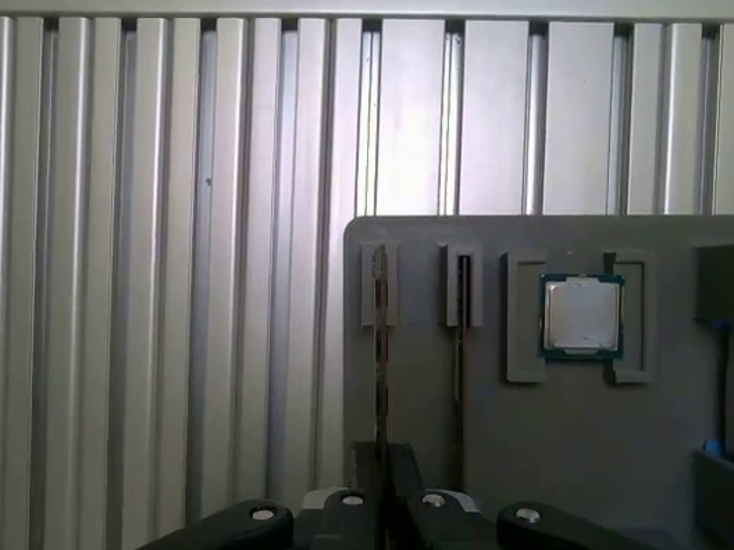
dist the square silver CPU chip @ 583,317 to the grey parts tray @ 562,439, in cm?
about 5.8 cm
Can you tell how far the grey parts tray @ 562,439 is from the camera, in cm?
about 25.3 cm
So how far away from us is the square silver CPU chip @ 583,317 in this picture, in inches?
about 9.5 in
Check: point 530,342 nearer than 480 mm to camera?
yes
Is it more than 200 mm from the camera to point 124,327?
yes
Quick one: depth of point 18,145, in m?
about 0.262 m
